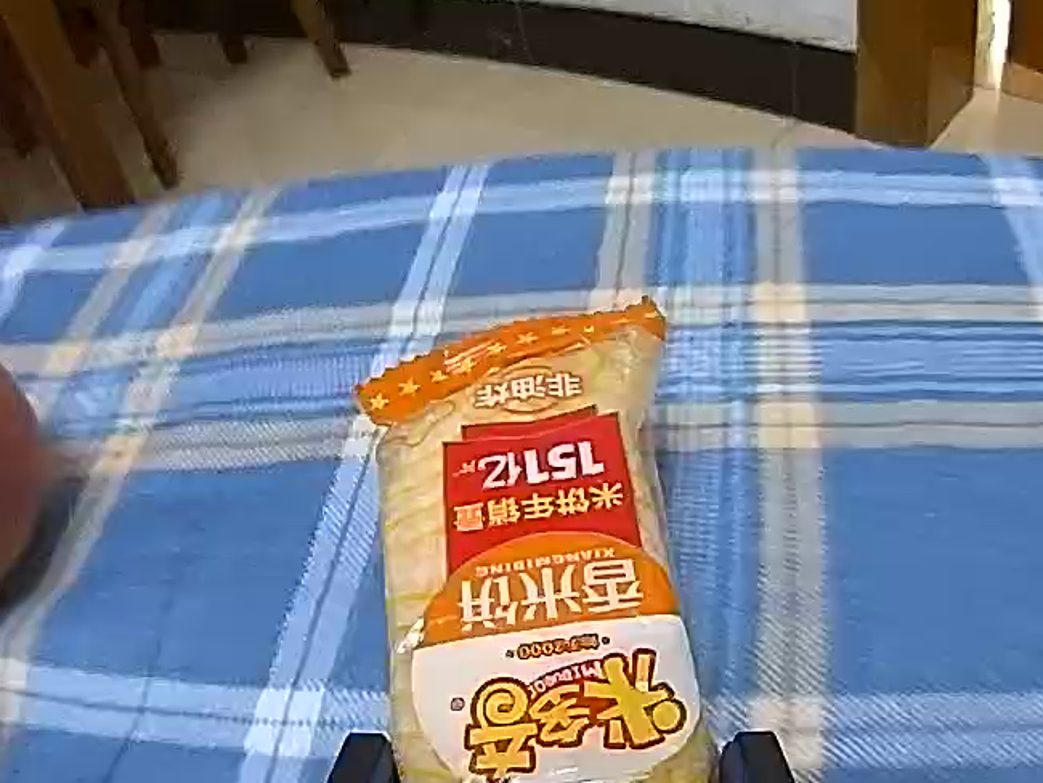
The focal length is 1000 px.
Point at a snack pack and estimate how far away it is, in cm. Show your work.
Location: (541, 679)
Opposite edges: (391, 657), (683, 622)
Span in the image = sqrt((683 - 391)^2 + (657 - 622)^2) = 294 px
Physical span: about 3.6 cm
Distance = focal length * physical span / span in the image = 1000 * 3.6 / 294 = 12.2 cm
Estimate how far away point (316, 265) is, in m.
0.252
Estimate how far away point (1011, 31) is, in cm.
133.7
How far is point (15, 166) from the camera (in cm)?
171.8
